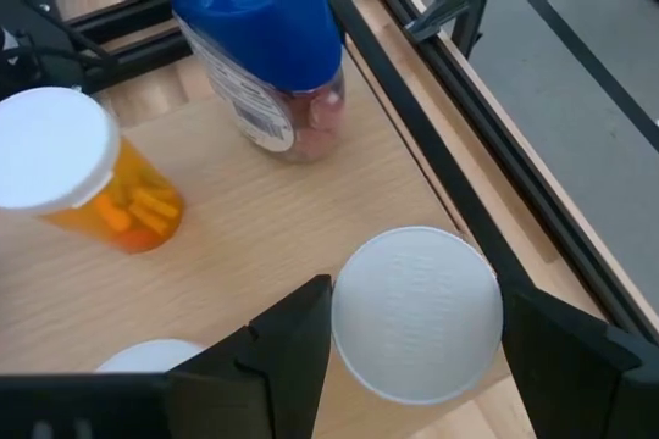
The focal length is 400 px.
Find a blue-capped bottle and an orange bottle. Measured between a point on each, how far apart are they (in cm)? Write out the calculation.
Blue-capped bottle: pixel (266, 42), depth ≈ 12.8 cm
Orange bottle: pixel (76, 178), depth ≈ 12.8 cm
Offset in the image plane ≈ 7.7 cm
Depth offset = 12.8 − 12.8 = 0.0 cm
Straight-line distance = √(offset in the image plane² + depth offset²) = √(7.7² + 0.0²) = 7.7 cm
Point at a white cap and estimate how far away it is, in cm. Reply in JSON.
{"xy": [55, 128], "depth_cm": 13.2}
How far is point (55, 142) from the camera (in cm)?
13.1
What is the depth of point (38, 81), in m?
0.347
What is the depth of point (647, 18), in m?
1.594
